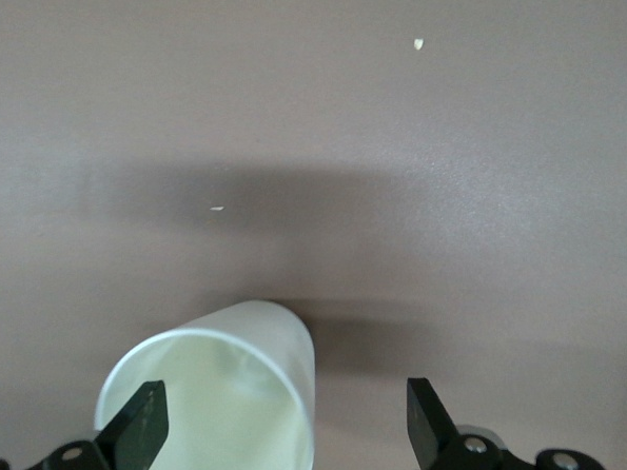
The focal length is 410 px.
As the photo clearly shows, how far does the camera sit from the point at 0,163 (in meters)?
0.225

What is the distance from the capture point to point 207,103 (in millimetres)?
208

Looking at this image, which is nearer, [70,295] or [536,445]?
[536,445]

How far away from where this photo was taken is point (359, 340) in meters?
0.209

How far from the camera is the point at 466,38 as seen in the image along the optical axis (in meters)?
0.190

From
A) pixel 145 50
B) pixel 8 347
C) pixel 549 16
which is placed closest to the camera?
pixel 549 16

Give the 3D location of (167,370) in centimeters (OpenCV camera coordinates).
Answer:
(-6.1, 5.6, 16.9)

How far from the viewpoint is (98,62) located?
21.3 centimetres

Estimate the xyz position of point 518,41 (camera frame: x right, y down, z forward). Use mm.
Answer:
(95, -90, 188)

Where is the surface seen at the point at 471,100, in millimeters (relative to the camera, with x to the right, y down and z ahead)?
(75, -64, 192)

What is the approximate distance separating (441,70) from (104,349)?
230 millimetres

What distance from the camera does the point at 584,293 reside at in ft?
0.634

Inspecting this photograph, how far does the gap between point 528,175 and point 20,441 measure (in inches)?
12.50

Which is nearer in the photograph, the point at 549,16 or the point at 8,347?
the point at 549,16

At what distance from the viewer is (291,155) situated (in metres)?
0.205

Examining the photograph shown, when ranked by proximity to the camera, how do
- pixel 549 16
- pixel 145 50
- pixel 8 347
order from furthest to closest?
1. pixel 8 347
2. pixel 145 50
3. pixel 549 16

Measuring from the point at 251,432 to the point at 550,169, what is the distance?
0.185 m

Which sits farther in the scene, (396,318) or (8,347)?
(8,347)

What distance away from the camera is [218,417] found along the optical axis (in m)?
0.185

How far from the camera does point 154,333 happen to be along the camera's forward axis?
22.3cm

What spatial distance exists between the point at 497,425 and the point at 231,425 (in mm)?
132

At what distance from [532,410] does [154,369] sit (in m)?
0.180

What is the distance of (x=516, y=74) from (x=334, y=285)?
13.2 cm
